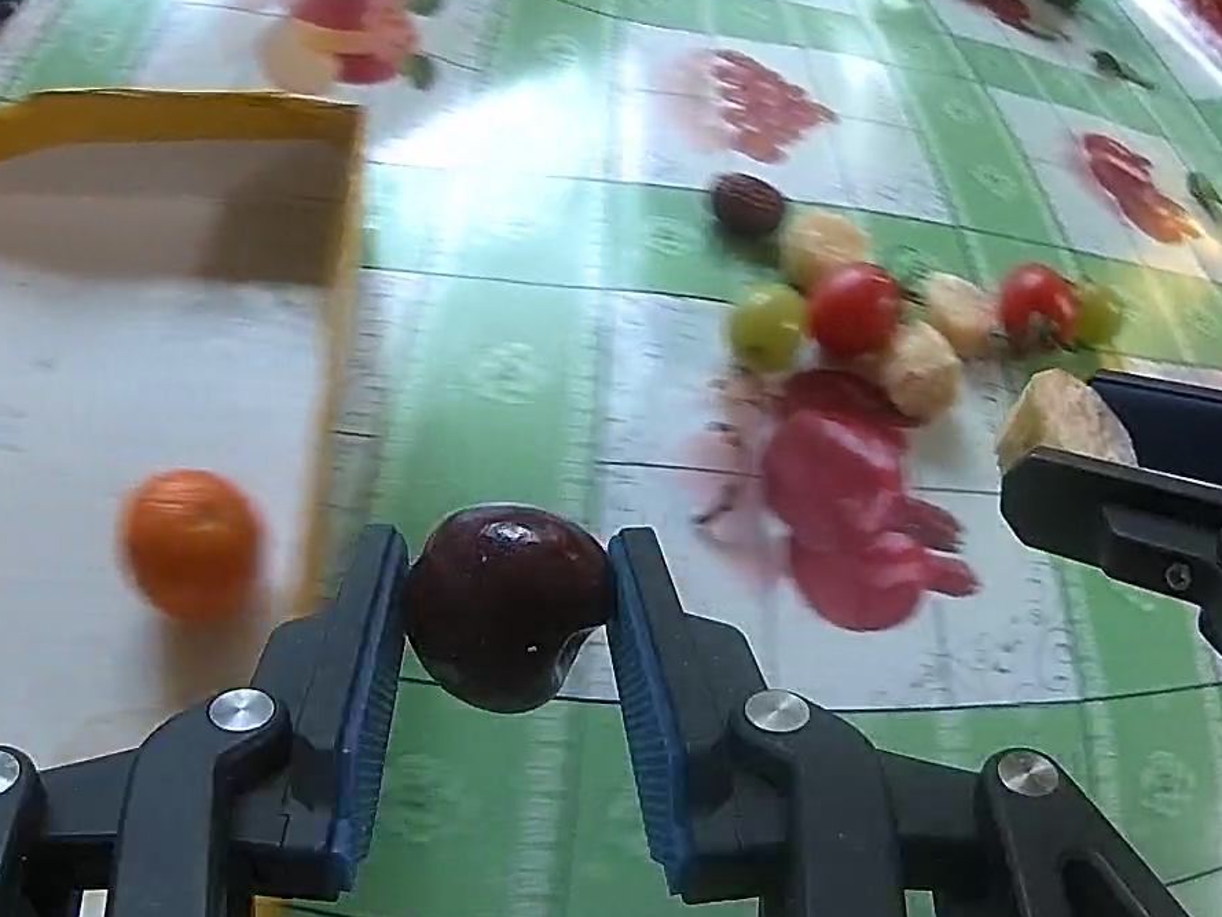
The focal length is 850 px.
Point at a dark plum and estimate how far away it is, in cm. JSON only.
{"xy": [507, 609], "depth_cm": 10.5}
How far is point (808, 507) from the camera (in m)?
0.219
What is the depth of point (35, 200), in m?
0.275
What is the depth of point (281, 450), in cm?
22.4
